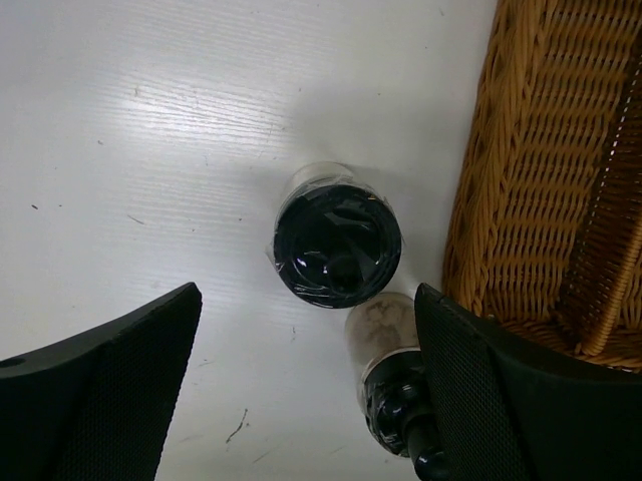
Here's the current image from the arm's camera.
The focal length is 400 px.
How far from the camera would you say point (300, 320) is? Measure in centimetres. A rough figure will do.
31 cm
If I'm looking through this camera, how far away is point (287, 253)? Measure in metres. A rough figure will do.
0.18 m
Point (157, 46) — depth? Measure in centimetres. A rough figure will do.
25 cm
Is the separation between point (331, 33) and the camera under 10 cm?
no
